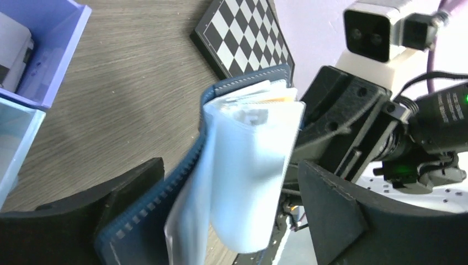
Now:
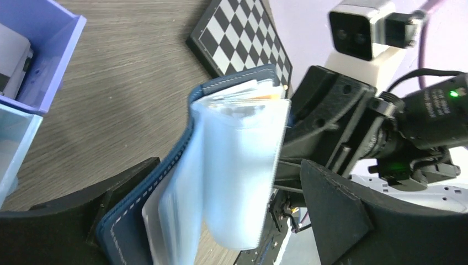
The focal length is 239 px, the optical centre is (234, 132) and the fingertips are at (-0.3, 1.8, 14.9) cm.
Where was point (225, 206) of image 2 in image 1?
[234, 211]
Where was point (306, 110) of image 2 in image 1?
[317, 112]
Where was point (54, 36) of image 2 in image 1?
[57, 27]
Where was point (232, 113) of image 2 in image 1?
[245, 116]
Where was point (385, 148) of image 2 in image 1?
[394, 152]
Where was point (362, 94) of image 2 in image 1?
[378, 97]
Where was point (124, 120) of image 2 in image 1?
[126, 115]
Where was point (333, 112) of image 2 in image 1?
[346, 116]
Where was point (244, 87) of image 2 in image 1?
[257, 88]
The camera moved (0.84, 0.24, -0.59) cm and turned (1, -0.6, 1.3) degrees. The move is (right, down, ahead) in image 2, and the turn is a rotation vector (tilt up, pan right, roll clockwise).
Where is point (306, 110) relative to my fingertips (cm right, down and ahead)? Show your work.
Same point in image 1: (317, 112)
Lens distortion: small
Corrected for the turn = (317, 112) rotated by (-1, 0.6, -1.3) degrees = (319, 114)
Disparity in x = 319 − 306 = 13 px
Pixels from centre = 319 − 234 = 85 px
Depth = (focal length × move right − pixels from centre × move ahead) ÷ disparity = (239 × 0.84 − 85 × (-0.59)) ÷ 13 = (200.76 − (-50.15)) ÷ 13 = 250.91 ÷ 13 = 19.3 cm
Right of the camera = (x − centre x) × depth ÷ focal length = (306 − 234) × 19.3 ÷ 239 = 5.8 cm
Down from the camera = (y − centre y) × depth ÷ focal length = (110 − 132) × 19.3 ÷ 239 = -1.8 cm
Offset = (right, down, depth) − fingertips = (5.8, -1.8, 19.3) − (-0.3, 1.8, 14.9) = (6.1, -3.6, 4.4) cm
If I closed now, would that point be between the fingertips? no
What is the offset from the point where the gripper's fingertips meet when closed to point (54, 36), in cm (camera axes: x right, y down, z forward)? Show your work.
Same point in image 1: (57, 27)
Lens distortion: small
Corrected for the turn = (57, 27) rotated by (-1, 0.6, -1.3) degrees = (60, 37)
Disparity in x = 60 − 54 = 6 px, too small to triangulate
Depth ≈ 17.6 cm
Right of the camera ≈ -13.4 cm
Down from the camera ≈ -7.2 cm
Offset = (right, down, depth) − fingertips = (-13.4, -7.2, 17.6) − (-0.3, 1.8, 14.9) = (-13.1, -9.0, 2.7) cm
If I closed now, would that point be between the fingertips? no
